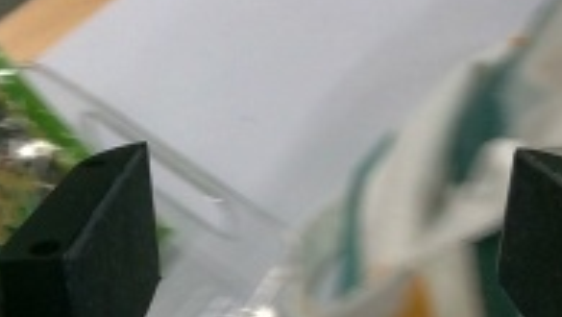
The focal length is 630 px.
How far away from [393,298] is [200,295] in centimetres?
13.0

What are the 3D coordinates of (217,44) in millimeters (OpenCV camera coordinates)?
(-40, -71, 401)

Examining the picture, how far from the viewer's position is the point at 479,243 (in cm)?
21.1

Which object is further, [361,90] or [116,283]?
[361,90]

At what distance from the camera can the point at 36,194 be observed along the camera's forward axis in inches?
10.31

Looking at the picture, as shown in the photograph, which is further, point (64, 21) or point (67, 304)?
point (64, 21)

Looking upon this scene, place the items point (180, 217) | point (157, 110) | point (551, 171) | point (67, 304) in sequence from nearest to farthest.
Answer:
point (67, 304) < point (551, 171) < point (180, 217) < point (157, 110)

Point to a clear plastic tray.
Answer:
[171, 280]

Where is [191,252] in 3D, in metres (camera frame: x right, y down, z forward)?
(-0.045, 0.048, 0.314)

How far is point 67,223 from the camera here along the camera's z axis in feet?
0.265

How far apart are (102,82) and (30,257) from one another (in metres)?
0.320

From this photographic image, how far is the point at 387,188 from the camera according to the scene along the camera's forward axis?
0.861ft

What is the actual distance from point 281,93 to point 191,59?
61 mm

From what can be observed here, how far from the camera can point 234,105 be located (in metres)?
0.372

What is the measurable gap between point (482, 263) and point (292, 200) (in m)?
0.144

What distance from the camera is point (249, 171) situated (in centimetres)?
34.5

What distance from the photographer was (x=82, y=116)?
14.28 inches

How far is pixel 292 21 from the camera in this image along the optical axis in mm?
417
